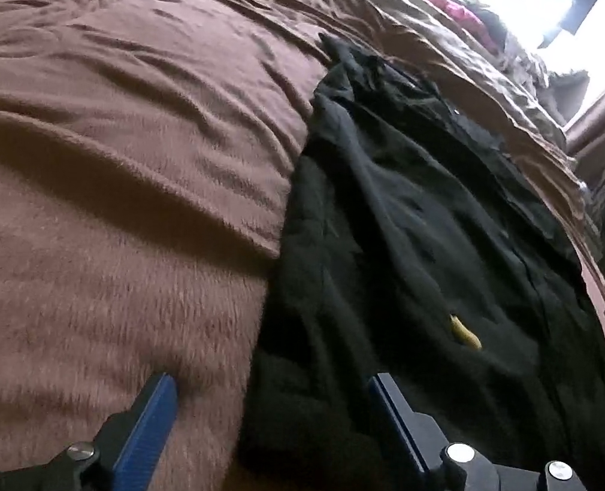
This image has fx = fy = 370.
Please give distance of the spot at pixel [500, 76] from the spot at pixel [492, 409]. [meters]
1.270 m
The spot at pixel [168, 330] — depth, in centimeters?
11.6 cm
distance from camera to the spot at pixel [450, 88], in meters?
0.769 m
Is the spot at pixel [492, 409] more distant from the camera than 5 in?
yes
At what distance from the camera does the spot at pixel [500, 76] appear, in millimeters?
1054 mm
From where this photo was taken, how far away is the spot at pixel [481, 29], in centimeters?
141.0 cm
